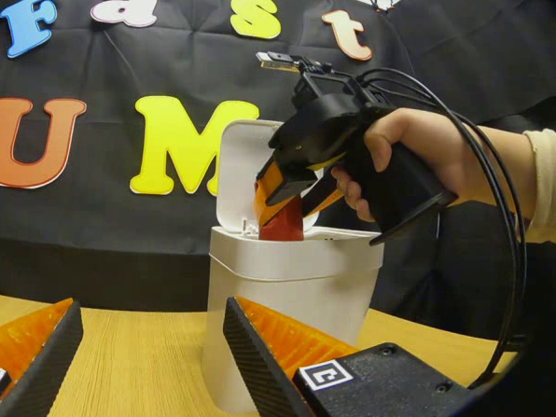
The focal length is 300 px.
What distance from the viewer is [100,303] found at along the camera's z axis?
0.55m

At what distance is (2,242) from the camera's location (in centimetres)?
43.0

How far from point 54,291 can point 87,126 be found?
444 mm

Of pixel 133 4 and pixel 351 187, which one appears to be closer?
pixel 351 187

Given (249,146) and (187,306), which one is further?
(187,306)

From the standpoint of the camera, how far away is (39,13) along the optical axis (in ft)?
1.45

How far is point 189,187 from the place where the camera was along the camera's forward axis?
0.65 metres

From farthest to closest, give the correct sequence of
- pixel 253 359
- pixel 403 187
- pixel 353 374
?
pixel 403 187 > pixel 253 359 > pixel 353 374

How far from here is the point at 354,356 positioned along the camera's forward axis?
0.298 feet

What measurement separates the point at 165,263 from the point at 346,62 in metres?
0.88

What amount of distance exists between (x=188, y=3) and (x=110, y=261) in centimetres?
85.8

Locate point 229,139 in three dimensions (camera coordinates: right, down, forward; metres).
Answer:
(-0.065, -0.108, 0.399)

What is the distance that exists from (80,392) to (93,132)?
589 mm

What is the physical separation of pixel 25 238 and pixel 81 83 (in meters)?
0.44

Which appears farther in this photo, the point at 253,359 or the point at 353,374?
the point at 253,359

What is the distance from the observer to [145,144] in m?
0.60

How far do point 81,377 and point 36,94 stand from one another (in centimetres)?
68.0

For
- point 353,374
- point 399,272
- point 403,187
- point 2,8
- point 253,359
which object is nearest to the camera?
point 353,374

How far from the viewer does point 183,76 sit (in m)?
0.65

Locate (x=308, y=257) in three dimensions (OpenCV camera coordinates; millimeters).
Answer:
(29, 50, 268)

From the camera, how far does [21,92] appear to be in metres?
0.45

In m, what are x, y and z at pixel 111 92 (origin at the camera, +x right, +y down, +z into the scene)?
(-0.372, -0.311, 0.565)

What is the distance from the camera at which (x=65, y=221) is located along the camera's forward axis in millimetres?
508
